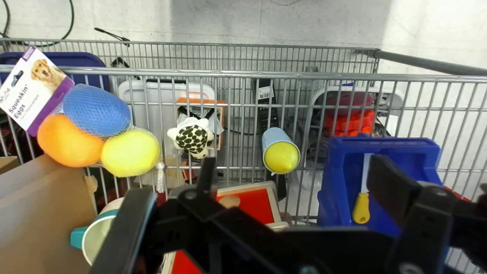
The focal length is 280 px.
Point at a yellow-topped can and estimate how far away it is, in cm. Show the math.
Location: (281, 152)
Endpoints: (263, 163), (291, 140)
Span in the image = √((291 − 263)² + (163 − 140)²) = 36 px
Physical span ≈ 4.7 cm
Depth = focal length × physical span / span in the image = 280 × 4.7 / 36 = 36.6 cm
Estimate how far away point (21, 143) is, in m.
0.426
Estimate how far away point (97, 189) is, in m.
0.453
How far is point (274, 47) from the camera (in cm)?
97.2
